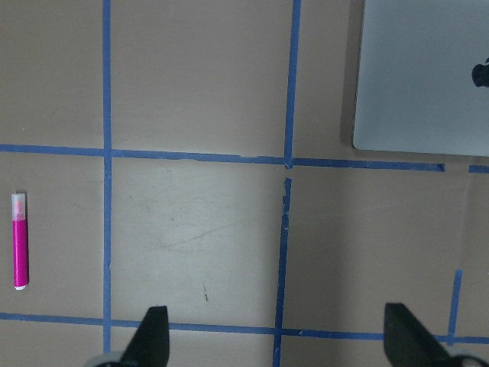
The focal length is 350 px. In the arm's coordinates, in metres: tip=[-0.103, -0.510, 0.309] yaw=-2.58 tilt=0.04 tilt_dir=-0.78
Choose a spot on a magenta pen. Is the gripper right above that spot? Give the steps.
Magenta pen: at (19, 218)
Spot straight below the gripper: (259, 209)
Gap right in the image ≈ -0.323 m
Gap up in the image ≈ -0.006 m
Image right, in the arm's axes = (cos(yaw), sin(yaw)) = (cos(-2.58), sin(-2.58)) = (-0.846, -0.533)
Image up, in the arm's axes = (-sin(yaw), cos(yaw)) = (0.533, -0.846)
Move = gap right × image right + gap up × image up = -0.323 × (-0.846, -0.533) + (-0.006) × (0.533, -0.846) = (0.270, 0.177) m
New position = tip + move = (-0.103, -0.510) + (0.270, 0.177) = (0.167, -0.333) m
Length of the move = √(0.270² + 0.177²) = 0.323 m
Lined up (within 0.02 m)? 0.323 ≥ 0.02, so no
